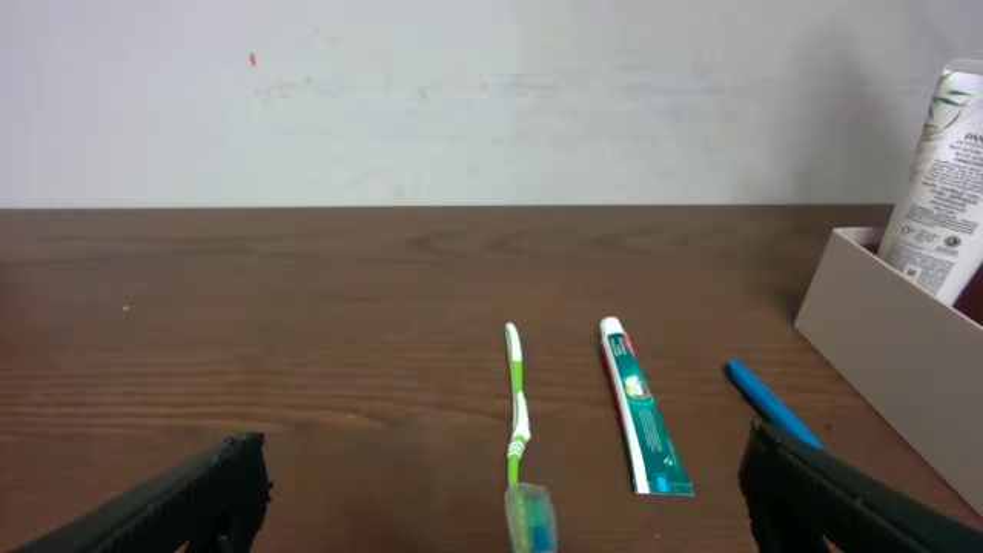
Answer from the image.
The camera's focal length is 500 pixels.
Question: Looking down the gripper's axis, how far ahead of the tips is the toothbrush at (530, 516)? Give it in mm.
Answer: 102 mm

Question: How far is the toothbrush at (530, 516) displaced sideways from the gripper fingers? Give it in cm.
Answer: Right 2 cm

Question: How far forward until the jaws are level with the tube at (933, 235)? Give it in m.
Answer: 0.23 m

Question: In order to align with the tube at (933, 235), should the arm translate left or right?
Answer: Right

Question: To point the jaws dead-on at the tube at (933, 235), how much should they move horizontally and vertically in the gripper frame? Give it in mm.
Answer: Right 284 mm, down 44 mm

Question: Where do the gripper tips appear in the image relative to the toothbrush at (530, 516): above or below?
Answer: Above

